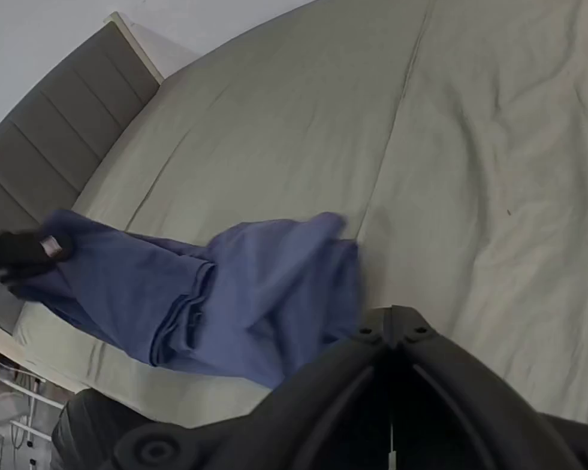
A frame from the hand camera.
the spot at (381,78) or the spot at (260,34) farther away = The spot at (260,34).
farthest of the spot at (177,161) and the spot at (136,65) = The spot at (136,65).
farther from lens, the spot at (145,162) or the spot at (155,217) = The spot at (145,162).
